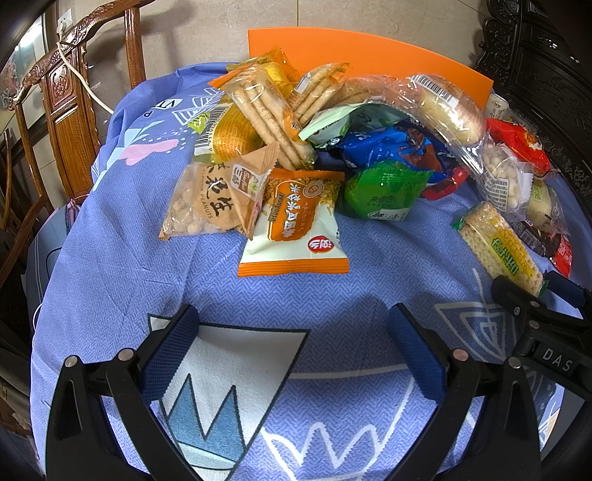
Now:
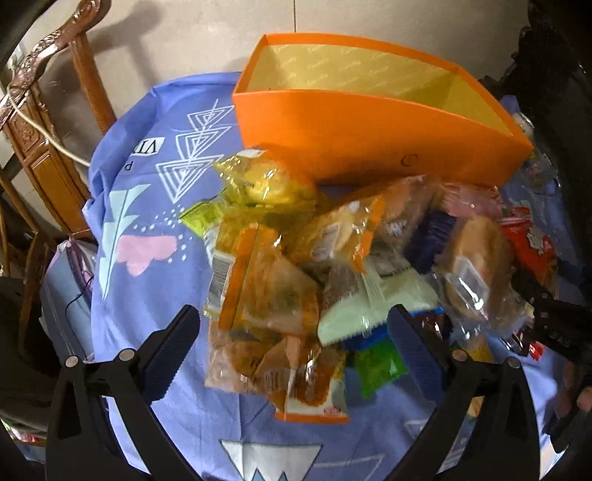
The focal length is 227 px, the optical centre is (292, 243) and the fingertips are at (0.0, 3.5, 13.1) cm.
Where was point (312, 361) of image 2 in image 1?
[294, 194]
